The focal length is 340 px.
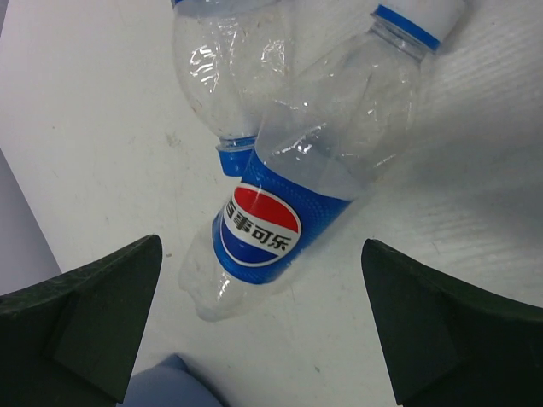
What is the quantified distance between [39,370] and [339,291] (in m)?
0.184

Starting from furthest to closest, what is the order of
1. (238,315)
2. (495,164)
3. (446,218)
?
(238,315), (446,218), (495,164)

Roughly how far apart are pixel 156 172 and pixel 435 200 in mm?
243

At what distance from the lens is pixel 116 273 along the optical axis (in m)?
0.104

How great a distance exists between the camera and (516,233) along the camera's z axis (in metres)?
0.152

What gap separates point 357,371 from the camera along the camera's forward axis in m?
0.240

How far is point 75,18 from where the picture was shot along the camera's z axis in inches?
12.44

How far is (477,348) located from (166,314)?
388 millimetres

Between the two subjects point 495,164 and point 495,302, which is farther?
point 495,164

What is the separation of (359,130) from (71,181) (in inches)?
16.78

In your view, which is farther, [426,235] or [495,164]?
[426,235]

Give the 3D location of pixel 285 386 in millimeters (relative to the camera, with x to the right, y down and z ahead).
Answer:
(13, 164, 300)

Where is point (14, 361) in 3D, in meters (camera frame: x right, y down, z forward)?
(-0.049, 0.030, 0.063)

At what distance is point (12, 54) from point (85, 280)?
1.639 ft

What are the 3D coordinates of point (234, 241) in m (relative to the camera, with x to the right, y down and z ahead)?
(-0.021, 0.021, 0.186)

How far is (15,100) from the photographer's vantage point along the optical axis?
48.1 centimetres

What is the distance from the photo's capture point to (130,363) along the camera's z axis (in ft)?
0.378

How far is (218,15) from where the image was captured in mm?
175

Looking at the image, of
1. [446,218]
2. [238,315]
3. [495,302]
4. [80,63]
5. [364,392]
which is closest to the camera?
[495,302]

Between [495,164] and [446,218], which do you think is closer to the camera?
[495,164]

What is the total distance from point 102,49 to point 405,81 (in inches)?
10.92

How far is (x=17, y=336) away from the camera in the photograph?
6.3 centimetres

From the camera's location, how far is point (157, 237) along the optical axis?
5.74 inches
